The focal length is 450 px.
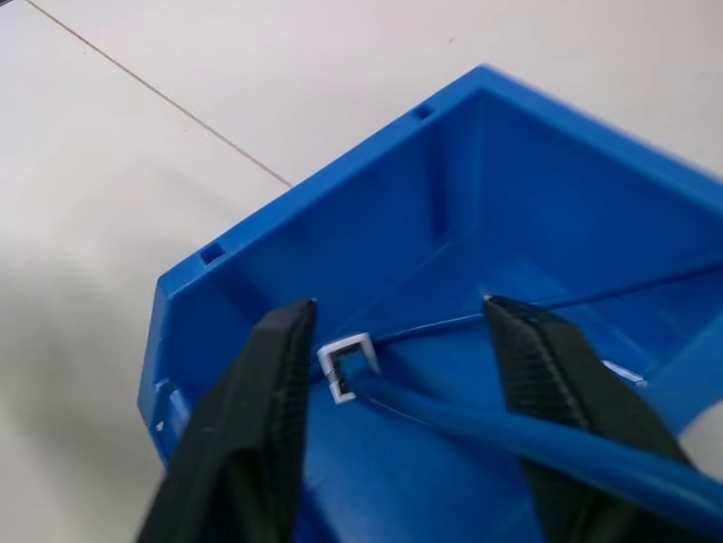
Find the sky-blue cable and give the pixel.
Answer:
(473, 414)

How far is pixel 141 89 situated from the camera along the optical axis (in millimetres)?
356

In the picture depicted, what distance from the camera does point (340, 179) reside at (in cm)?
15.2

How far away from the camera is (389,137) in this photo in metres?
0.16

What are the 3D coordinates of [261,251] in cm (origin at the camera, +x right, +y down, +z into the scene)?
(-3.2, -0.7, 15.2)

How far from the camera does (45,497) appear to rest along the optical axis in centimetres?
19.8

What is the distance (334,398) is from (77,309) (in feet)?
0.55

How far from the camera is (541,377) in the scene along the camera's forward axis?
7.1cm

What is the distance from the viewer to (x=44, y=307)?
0.26m

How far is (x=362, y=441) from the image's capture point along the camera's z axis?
18.1 centimetres

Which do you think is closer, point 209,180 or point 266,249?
point 266,249

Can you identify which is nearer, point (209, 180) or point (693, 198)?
point (693, 198)

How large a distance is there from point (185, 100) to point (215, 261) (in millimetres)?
249

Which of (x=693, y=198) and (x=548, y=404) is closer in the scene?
(x=548, y=404)

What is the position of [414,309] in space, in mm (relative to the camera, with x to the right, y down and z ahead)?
(26, 16, 201)

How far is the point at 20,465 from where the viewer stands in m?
0.21

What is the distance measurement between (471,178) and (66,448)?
22.4 cm

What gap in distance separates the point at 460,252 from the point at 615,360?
78 mm
